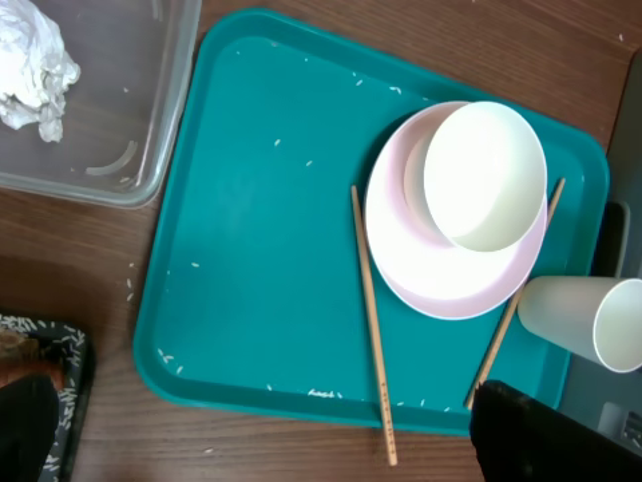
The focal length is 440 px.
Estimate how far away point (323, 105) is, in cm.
35.3
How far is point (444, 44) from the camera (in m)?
0.382
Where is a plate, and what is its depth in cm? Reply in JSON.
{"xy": [425, 273], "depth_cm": 38.4}
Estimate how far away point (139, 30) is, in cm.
31.1
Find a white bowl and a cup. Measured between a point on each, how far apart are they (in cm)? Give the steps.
White bowl: at (482, 176), depth ≈ 38.6 cm
Cup: at (593, 322), depth ≈ 33.8 cm
Offset in the image plane ≈ 13.8 cm
Depth offset = 38.6 − 33.8 = 4.8 cm
Total distance = √(offset in the image plane² + depth offset²) = √(13.8² + 4.8²) = 14.6 cm
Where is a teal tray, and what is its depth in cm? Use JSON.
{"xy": [253, 228], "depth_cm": 34.4}
